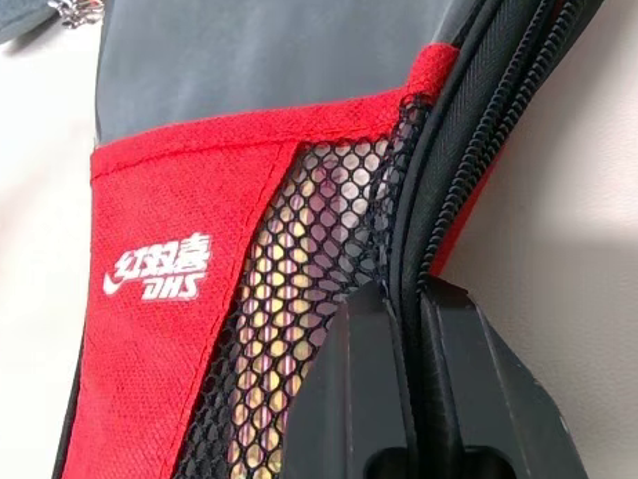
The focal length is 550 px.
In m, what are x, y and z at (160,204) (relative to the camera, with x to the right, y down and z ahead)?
(-0.039, -0.009, 0.139)

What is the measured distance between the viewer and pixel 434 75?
3.82 inches

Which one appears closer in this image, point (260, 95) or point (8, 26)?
point (260, 95)

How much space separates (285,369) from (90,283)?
7.7 centimetres

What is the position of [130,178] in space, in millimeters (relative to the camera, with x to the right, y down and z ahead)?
(-51, -16, 150)

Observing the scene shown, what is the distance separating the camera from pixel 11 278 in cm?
22.5

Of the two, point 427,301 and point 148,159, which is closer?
point 427,301

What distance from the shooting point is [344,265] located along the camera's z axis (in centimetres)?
10.3

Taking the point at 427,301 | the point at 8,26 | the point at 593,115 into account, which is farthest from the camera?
the point at 8,26

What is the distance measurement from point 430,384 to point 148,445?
0.243 feet

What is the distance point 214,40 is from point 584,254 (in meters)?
0.111

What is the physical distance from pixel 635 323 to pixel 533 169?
39mm

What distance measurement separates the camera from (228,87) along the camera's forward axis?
0.145 m

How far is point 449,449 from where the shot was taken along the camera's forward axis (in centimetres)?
6.1

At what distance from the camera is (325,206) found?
11.0 centimetres

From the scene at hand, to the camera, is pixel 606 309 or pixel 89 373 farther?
pixel 89 373

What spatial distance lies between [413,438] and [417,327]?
0.023m

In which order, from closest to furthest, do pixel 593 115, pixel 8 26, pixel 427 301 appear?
pixel 427 301 → pixel 593 115 → pixel 8 26

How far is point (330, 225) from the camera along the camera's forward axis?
0.108 meters

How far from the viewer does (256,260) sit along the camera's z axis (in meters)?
0.115

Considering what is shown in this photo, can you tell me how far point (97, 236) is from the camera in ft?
0.504

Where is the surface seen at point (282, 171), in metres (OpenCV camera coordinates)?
(-0.008, -0.015, 0.119)

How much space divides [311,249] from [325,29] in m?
0.058
